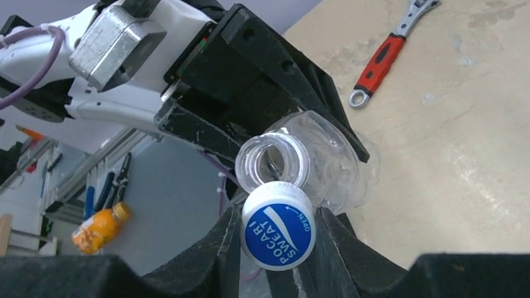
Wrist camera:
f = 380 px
- Suppose wrapping paper unrolled sideways across the frame reached the cap at 278,224 first and the labelled bottle at 97,231 second. Which edge, left or right, did it start at?
- right
- Suppose you skip the cap at 278,224 except when it is farther from the camera than the labelled bottle at 97,231. Do you skip the cap at 278,224?
- yes
- If the labelled bottle at 97,231 were pulled directly toward the cap at 278,224, would it move to the left or right in the image?
- right
